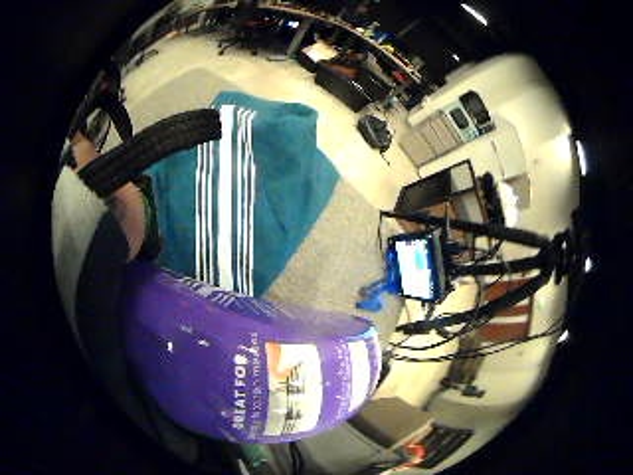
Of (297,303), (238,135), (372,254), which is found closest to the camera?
(238,135)

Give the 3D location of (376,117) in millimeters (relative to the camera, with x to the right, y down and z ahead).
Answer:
(561, -1127, 1232)

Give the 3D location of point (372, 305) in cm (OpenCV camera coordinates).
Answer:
(9.2, 13.7, 23.9)

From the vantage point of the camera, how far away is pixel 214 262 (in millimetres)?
132

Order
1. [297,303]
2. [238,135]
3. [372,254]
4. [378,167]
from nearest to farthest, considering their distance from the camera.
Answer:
[238,135]
[297,303]
[372,254]
[378,167]

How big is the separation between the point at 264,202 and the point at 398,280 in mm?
285

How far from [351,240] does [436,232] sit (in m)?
0.15

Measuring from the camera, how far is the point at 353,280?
244mm

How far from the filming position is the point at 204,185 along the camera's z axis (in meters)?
0.13

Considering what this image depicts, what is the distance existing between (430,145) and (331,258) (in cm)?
183.0

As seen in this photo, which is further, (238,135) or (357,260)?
(357,260)

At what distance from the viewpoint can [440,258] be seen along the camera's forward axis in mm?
203

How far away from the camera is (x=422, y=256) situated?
8.84 inches

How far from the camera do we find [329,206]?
247 mm

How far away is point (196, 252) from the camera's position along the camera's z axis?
125mm

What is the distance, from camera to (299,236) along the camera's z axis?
0.649ft

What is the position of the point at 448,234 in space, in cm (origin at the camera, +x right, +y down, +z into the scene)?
(21.1, 0.9, 20.1)

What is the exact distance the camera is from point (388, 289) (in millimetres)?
263

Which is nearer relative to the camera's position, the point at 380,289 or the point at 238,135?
the point at 238,135

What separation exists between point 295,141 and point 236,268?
0.14 m

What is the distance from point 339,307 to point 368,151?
4.227 ft

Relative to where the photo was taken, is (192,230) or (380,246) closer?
(192,230)

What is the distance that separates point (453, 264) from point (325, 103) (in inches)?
56.55
